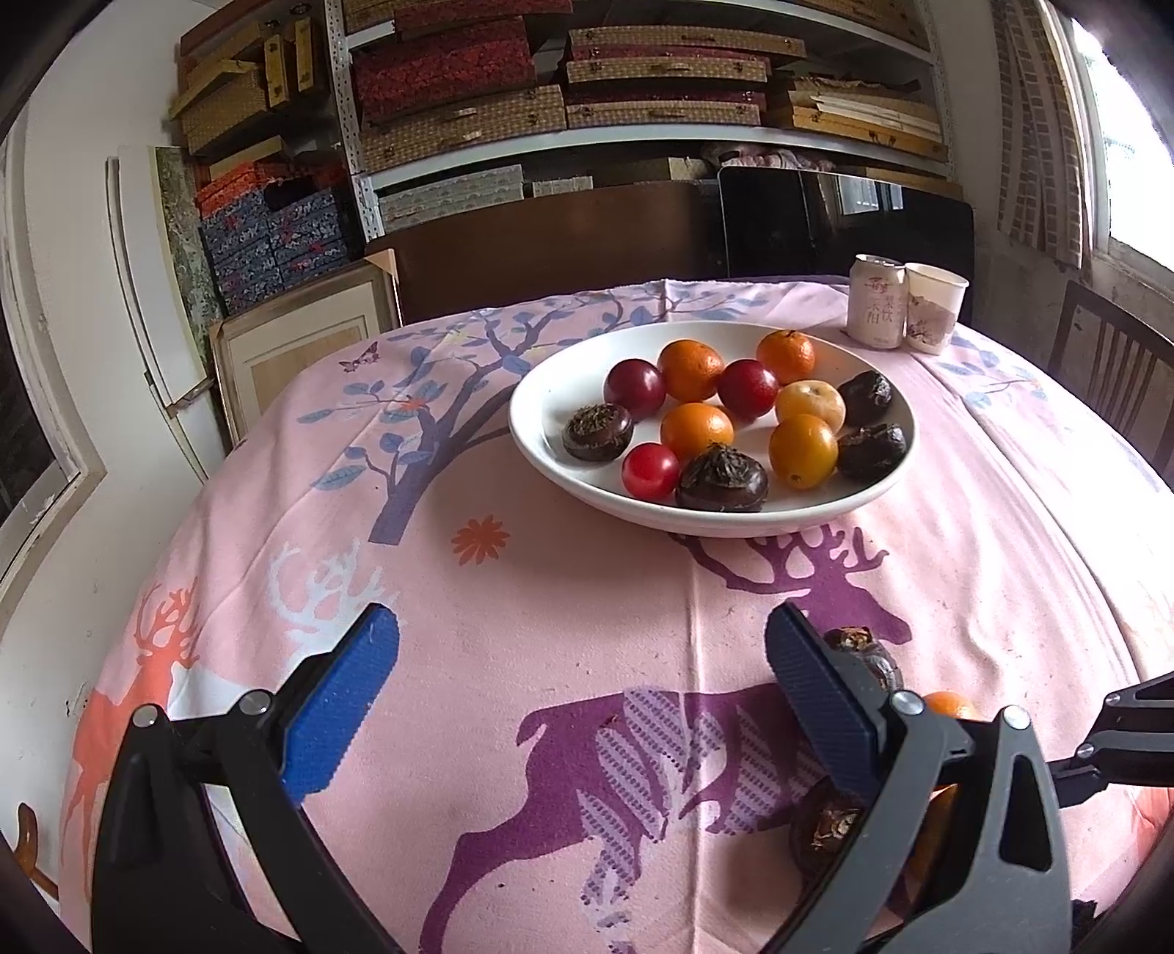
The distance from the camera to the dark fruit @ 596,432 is 24.7 centimetres.
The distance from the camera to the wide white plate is 32.6 centimetres.
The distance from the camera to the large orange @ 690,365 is 28.0 centimetres.
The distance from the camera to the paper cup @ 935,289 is 30.6 centimetres.
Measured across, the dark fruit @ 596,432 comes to 3.9 centimetres.
